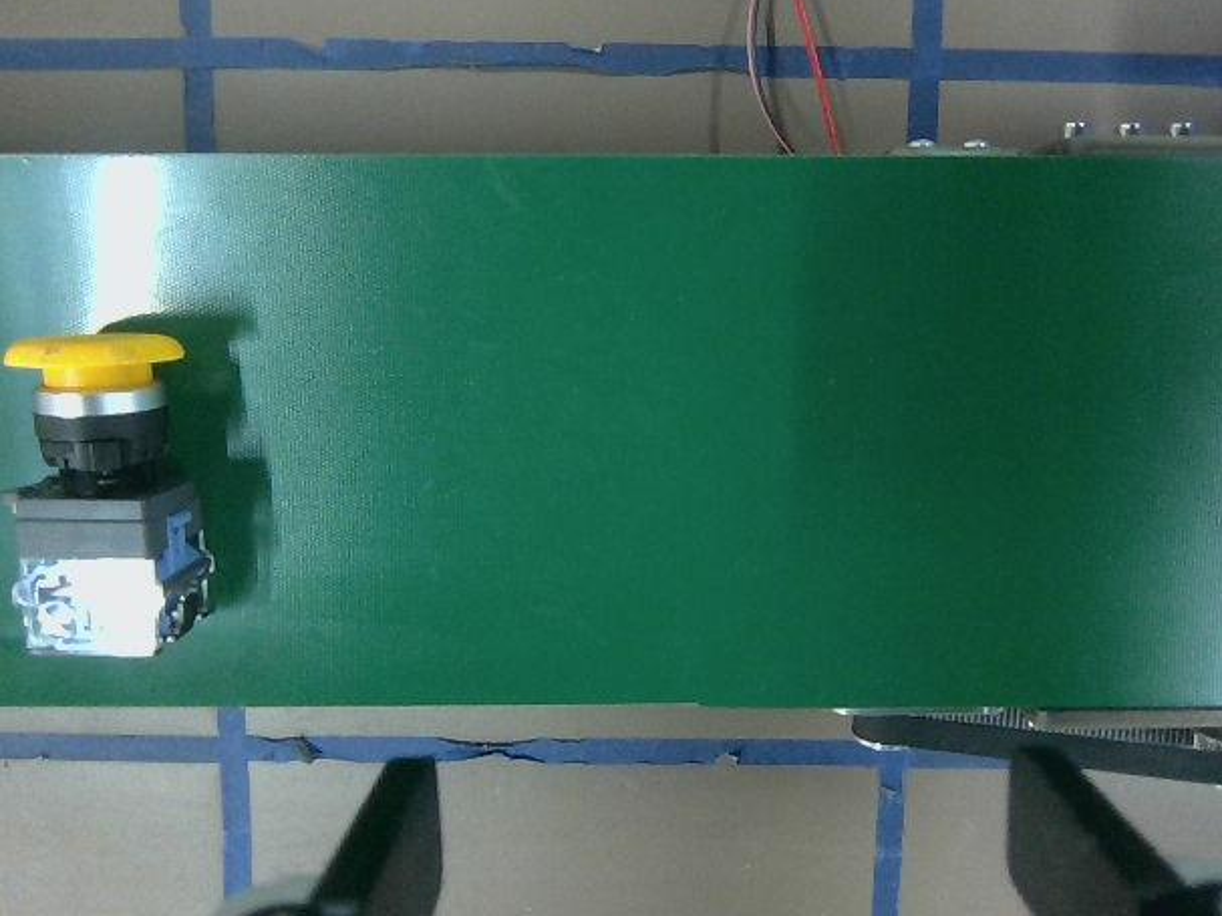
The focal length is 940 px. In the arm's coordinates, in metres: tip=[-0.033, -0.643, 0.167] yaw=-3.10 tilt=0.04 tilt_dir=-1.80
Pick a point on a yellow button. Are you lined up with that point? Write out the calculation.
Yellow button: at (99, 494)
Where the gripper would land: (688, 618)
Error right in the image ~ -0.146 m
Error up in the image ~ 0.041 m
Image right, in the arm's axes = (cos(yaw), sin(yaw)) = (cos(-3.10), sin(-3.10)) = (-0.999, -0.042)
Image up, in the arm's axes = (-sin(yaw), cos(yaw)) = (0.042, -0.999)
Move = error right * image right + error up * image up = -0.146 * (-0.999, -0.042) + 0.041 * (0.042, -0.999) = (0.148, -0.035) m
Target = tip + move = (-0.033, -0.643) + (0.148, -0.035) = (0.115, -0.678) m
Distance to move = sqrt(0.148**2 + (-0.035)**2) = 0.152 m
Lined up (within 0.02 m)? 0.152 >= 0.02, so no
